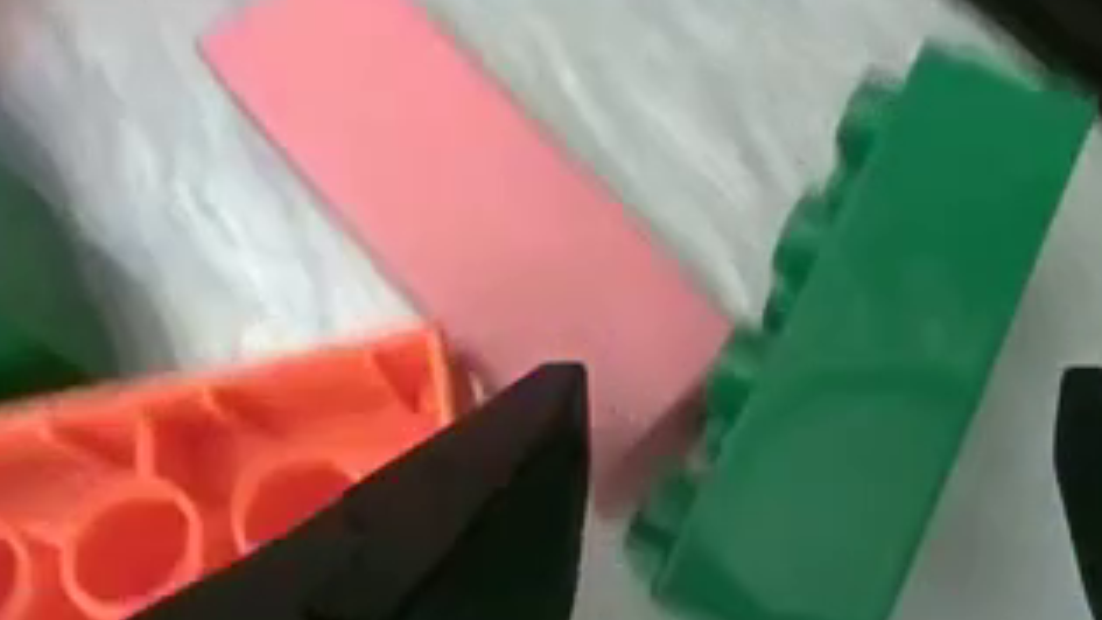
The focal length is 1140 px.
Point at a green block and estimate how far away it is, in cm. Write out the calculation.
Pixel: (774, 534)
Endpoints: (767, 311), (976, 400)
Size in pixels = √((976 - 767)² + (400 - 311)²) = 227 px
Physical size ≈ 2.3 cm
Depth = focal length × physical size / size in pixels = 1140 × 2.3 / 227 = 11.6 cm
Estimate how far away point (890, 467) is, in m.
0.110
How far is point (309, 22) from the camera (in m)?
0.143
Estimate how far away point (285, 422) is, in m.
0.116
